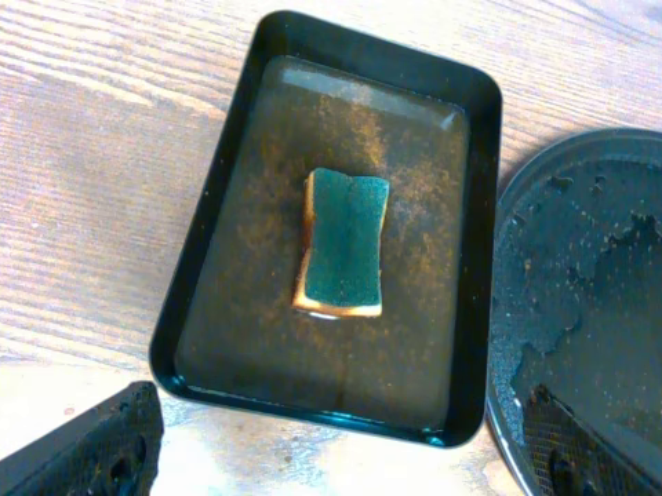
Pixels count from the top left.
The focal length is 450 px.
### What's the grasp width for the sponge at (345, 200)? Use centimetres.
4.6 centimetres.

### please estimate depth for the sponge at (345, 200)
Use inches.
11.3 inches.

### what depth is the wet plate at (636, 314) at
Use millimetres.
338 millimetres.

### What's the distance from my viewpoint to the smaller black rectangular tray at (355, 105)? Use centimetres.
34.9 centimetres.

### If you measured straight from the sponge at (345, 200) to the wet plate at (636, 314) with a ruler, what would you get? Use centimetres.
24.2 centimetres.

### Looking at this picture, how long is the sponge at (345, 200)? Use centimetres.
9.1 centimetres.

